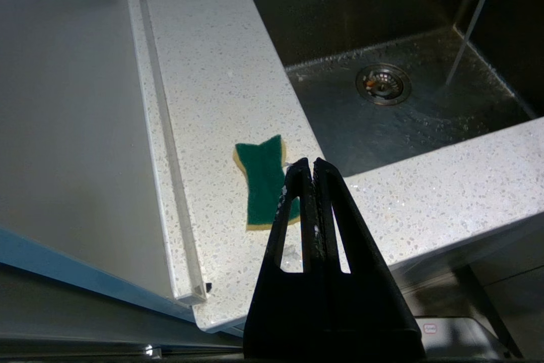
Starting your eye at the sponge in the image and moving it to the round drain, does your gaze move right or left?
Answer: right
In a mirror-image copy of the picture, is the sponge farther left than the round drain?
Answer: no
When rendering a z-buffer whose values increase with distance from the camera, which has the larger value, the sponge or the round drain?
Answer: the round drain
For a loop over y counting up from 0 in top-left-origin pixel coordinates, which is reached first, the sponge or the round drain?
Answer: the round drain
